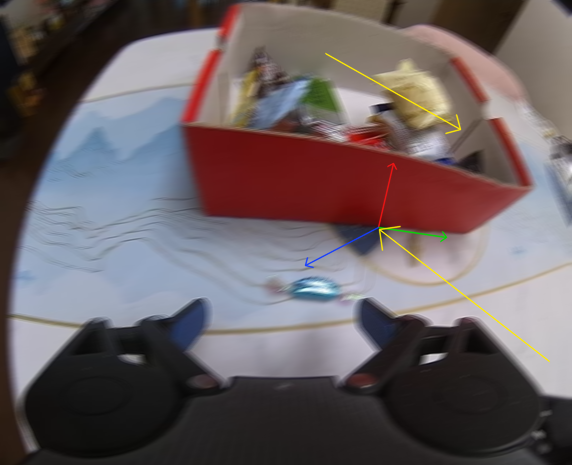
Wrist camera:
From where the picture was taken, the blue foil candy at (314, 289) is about 201 mm away.
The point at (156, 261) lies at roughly 205 mm from the camera.
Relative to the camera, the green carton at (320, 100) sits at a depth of 258 mm.
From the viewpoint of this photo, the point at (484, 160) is 216 mm away.
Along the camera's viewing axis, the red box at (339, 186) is 175 mm out.
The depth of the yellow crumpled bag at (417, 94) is 191 mm.
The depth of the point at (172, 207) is 225 mm.
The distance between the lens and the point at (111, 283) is 192 mm.
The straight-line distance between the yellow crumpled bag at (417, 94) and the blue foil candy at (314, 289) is 191 mm.
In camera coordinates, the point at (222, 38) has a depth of 172 mm.
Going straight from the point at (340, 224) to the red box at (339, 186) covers 69 mm.
